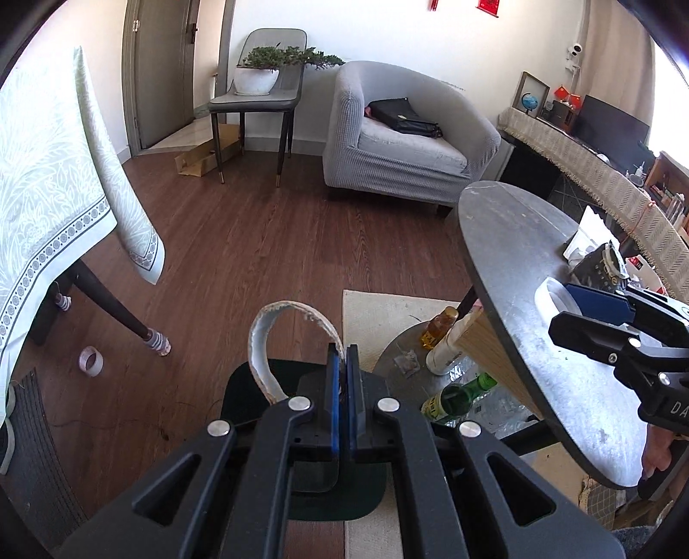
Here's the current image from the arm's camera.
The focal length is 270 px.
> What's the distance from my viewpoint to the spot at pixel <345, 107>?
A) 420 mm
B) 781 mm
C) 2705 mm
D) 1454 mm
B
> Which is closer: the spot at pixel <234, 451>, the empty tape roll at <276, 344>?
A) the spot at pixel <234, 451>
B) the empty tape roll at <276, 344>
A
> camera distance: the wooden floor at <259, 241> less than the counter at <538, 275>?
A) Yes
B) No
B
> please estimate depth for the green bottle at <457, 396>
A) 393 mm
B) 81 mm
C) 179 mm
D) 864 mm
A
